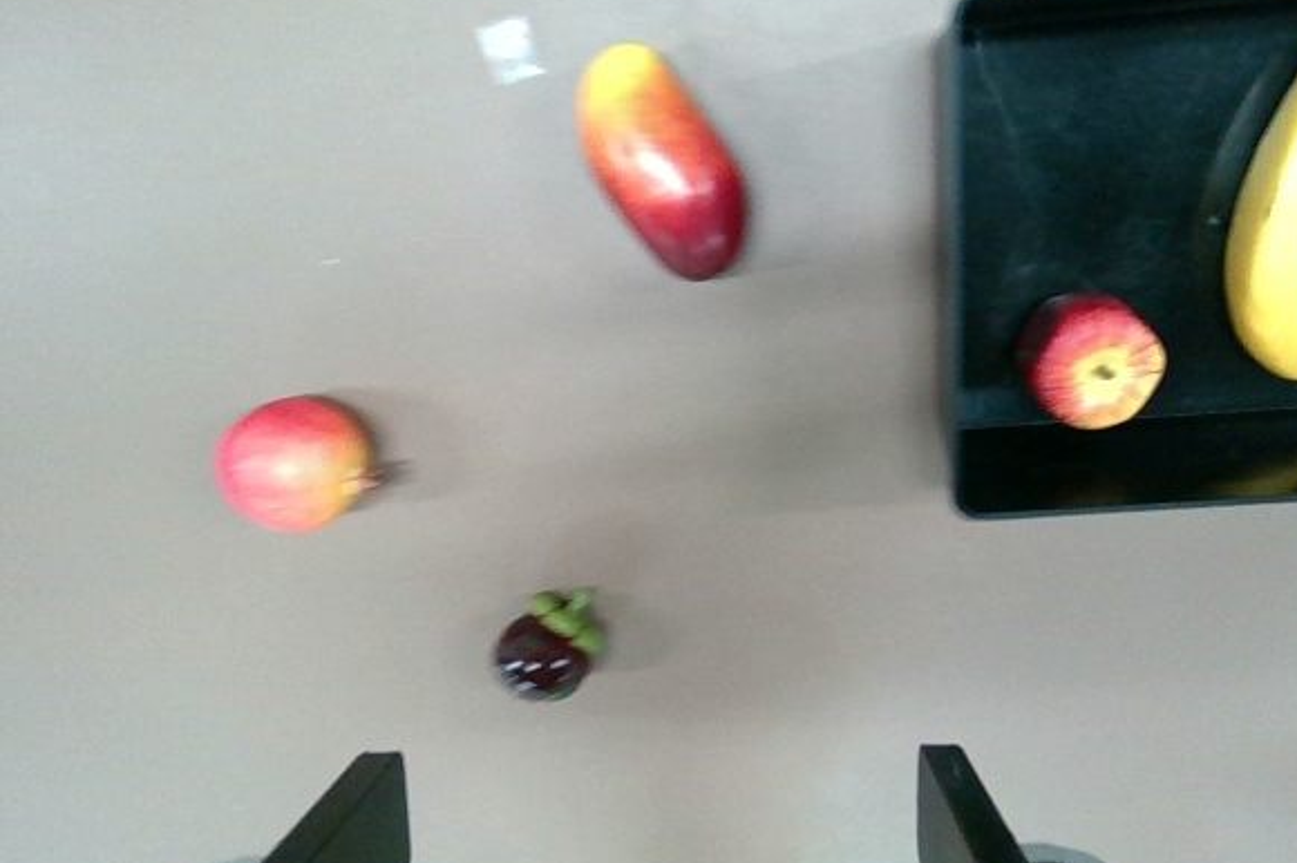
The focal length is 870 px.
1. Where would the apple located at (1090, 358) land, top or bottom, once the image is given a quarter-turn clockwise?
(A) top (B) bottom
(B)
2. If only the left half of the picture were blacked out, would the apple be mostly blacked out too?
(A) no (B) yes
(A)
